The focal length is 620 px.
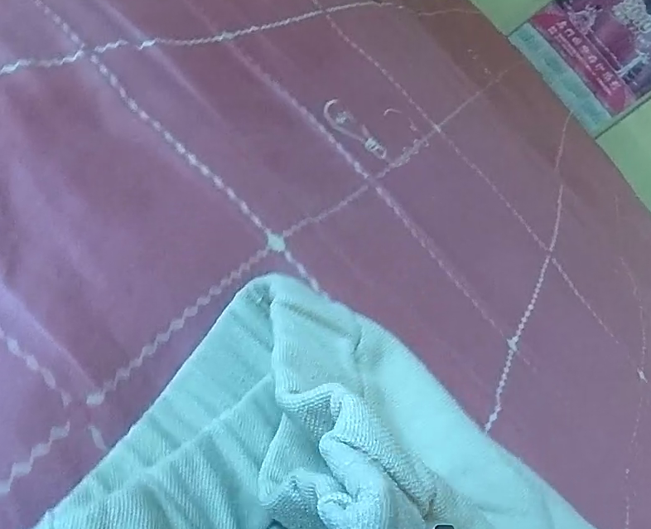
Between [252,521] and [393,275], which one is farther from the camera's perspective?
[393,275]

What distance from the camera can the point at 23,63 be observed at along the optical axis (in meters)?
0.271

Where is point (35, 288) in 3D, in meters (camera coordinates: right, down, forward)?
(-0.101, 0.005, 0.204)

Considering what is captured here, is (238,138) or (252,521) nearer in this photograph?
(252,521)

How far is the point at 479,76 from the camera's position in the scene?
840mm

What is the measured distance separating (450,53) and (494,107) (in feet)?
0.325

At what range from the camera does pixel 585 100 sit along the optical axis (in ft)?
5.724

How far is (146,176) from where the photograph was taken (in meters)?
0.280

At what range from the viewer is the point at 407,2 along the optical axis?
83.5 centimetres

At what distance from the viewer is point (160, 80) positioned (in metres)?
0.340

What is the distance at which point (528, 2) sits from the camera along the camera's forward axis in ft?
5.535

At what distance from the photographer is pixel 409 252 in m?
0.410

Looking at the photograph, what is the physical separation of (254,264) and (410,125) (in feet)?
0.924

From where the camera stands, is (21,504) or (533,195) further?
(533,195)

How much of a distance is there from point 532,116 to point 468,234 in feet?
1.822

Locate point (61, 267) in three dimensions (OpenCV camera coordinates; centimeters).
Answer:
(-9.7, -0.2, 21.7)

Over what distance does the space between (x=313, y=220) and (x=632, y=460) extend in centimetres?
32.9
